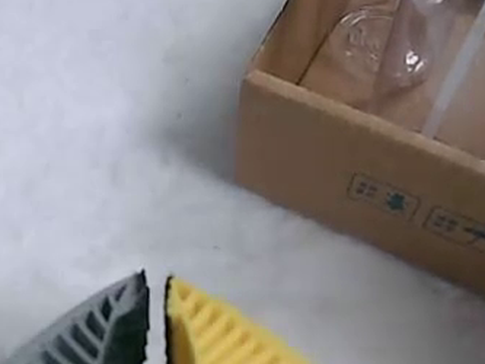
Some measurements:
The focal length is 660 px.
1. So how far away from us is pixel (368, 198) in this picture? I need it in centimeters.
22.6 centimeters
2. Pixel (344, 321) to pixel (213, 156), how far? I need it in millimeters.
84 millimeters
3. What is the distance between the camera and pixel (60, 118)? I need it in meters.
0.280 meters
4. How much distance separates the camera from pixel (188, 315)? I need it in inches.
5.1 inches
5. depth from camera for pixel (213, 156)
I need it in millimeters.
272 millimeters
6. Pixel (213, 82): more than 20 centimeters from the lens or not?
Yes
